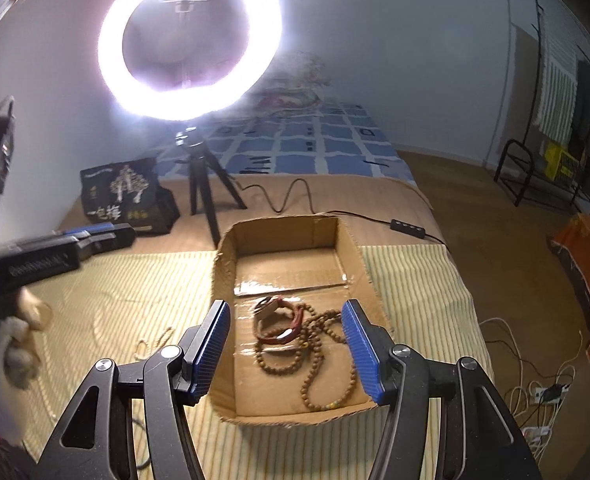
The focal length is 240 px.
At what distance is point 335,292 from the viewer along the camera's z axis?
1.034 feet

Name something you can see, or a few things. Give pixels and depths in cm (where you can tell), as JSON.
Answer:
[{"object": "long brown bead necklace", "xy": [314, 361]}, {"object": "red bracelet", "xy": [279, 328]}, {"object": "floor", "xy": [506, 236]}, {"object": "black tripod", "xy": [204, 185], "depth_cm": 35.8}, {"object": "cardboard box", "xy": [283, 227], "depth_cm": 34.9}, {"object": "lit ring light", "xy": [189, 46]}]

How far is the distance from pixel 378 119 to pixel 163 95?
1.479 m

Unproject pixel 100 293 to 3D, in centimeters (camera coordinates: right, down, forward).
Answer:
(-33.0, 9.1, 30.6)

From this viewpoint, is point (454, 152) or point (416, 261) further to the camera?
point (454, 152)

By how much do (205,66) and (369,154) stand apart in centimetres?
56.9

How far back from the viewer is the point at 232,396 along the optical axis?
0.687 ft

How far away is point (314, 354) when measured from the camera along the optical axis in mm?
239

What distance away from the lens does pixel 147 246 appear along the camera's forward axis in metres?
0.395

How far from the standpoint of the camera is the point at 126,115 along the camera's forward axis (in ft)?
2.240

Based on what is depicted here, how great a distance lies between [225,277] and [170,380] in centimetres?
24.1

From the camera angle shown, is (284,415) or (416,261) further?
(416,261)

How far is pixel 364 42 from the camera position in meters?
1.040

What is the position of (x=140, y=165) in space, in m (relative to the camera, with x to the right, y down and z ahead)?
(-0.276, -0.135, 0.355)

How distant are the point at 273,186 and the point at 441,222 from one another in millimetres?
845

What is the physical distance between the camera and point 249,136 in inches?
32.34

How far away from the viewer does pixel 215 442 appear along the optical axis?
177 millimetres

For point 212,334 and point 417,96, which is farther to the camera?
point 417,96
